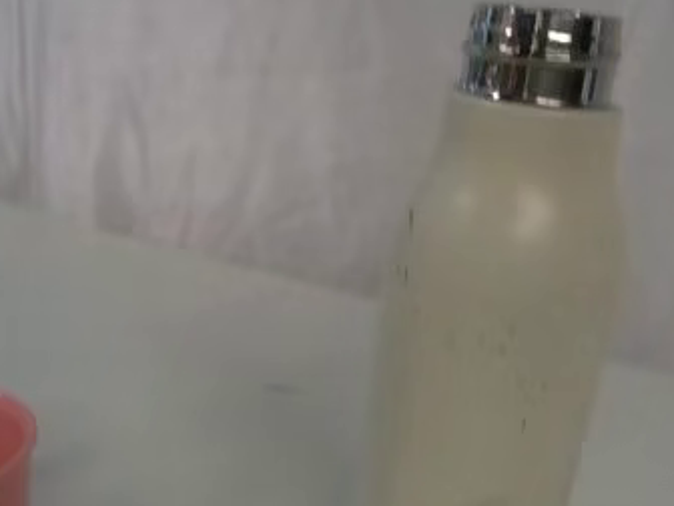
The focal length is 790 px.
In this image, the depth of the point at [179, 111] is roughly 71.2 cm.
Measured from the camera, the point at [175, 342] is 51.2 cm away.
The point at [632, 173] appears at a camera distance of 56.3 cm.
Relative to the camera, the point at [51, 113] sits at a depth of 77.3 cm.
In the real scene, the point at [175, 342] and the point at [217, 484] are separated by 15.6 cm, point to point.
In camera coordinates, the point at [558, 458] has a depth of 22.0 cm.
